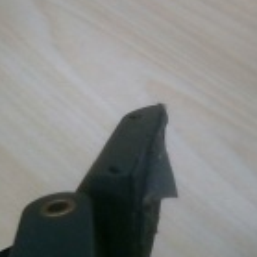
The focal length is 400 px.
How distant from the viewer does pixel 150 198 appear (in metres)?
0.08

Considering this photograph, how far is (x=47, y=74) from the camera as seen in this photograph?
0.20 m

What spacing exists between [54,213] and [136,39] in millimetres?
146

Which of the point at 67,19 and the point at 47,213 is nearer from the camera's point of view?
the point at 47,213

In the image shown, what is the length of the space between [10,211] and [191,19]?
0.12 m

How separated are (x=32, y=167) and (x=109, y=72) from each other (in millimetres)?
55

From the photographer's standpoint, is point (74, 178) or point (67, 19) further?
point (67, 19)

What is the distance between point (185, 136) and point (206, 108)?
0.02 meters

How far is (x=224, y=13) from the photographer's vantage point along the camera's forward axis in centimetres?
20.0

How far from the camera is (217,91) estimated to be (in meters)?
0.18

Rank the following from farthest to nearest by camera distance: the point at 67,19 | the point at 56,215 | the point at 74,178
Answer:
1. the point at 67,19
2. the point at 74,178
3. the point at 56,215

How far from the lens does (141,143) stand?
0.279ft

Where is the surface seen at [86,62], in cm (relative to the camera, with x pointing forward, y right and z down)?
(20.2, -1.9, -3.2)

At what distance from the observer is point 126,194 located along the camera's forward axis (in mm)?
72

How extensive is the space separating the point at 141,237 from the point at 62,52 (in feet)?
0.48

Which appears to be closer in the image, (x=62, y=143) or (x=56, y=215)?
(x=56, y=215)

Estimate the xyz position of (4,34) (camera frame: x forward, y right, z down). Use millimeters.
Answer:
(218, -61, -48)

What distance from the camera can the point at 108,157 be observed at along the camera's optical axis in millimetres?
80

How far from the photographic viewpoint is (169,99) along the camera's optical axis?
0.18 m

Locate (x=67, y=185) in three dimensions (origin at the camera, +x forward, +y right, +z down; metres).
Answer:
(0.178, -0.024, 0.024)

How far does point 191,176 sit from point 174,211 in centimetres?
1.6

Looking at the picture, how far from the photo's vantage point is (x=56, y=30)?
21.4cm

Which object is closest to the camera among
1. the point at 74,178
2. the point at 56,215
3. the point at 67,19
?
the point at 56,215
